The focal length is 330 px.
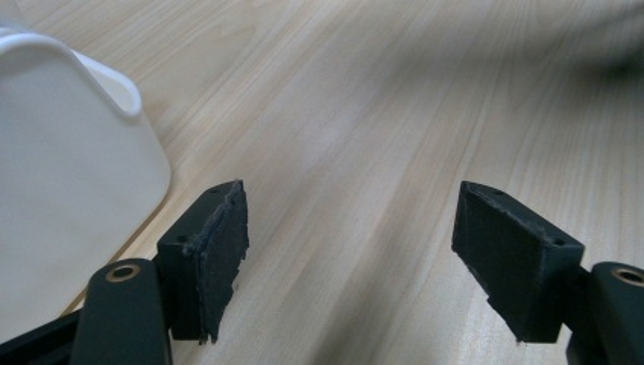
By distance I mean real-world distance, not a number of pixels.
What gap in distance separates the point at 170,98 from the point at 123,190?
8.4 centimetres

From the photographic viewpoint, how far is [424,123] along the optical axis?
0.176 metres

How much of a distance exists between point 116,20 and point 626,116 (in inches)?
12.54

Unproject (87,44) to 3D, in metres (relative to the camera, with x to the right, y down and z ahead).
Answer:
(-0.151, -0.088, 0.211)

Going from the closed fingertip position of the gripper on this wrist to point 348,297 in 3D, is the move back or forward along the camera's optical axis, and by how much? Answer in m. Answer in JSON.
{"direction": "forward", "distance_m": 0.019}

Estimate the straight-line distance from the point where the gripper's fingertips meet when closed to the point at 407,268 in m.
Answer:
0.046

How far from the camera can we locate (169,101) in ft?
0.607

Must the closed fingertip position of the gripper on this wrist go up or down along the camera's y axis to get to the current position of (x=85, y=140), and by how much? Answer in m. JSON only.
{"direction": "up", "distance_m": 0.019}

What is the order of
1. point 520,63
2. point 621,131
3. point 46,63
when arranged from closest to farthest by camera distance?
point 46,63
point 621,131
point 520,63

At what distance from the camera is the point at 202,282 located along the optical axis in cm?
6.7

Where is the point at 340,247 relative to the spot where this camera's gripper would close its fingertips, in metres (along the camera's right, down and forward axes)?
(-0.002, 0.021, 0.029)

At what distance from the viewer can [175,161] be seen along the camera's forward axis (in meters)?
0.165

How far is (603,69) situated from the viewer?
0.196m

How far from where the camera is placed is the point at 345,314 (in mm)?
128

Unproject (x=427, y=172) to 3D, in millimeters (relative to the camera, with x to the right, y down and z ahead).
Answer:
(52, -5, 161)

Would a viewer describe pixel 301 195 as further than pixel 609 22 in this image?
No

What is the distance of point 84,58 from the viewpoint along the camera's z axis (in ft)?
0.407

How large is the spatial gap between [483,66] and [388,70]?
59 mm

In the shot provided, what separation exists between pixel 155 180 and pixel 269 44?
4.67 inches

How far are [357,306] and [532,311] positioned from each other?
2.78 inches

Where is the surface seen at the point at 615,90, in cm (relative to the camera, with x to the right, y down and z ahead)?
(17.0, -5.2, 18.8)

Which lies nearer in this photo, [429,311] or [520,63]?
[429,311]

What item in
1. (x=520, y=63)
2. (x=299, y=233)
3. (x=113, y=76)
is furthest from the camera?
(x=520, y=63)

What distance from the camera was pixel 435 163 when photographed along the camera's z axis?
0.163m

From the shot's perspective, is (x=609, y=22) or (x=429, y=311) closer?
(x=429, y=311)

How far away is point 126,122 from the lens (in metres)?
0.106

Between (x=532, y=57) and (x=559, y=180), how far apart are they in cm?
9.0
